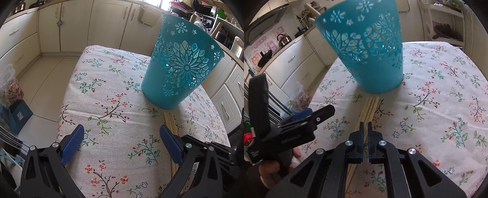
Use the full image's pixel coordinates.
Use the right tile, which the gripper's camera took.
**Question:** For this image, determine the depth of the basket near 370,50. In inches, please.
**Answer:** Approx. 4.0 in.

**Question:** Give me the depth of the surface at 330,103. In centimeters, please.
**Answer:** Approx. 20.2 cm.

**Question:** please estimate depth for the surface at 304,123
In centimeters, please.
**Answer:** Approx. 7.7 cm.

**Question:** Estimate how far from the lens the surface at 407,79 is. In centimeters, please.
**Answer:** Approx. 16.9 cm.

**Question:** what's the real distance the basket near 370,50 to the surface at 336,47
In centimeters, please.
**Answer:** Approx. 4.7 cm.

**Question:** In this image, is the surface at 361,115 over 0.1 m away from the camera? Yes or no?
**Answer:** Yes.

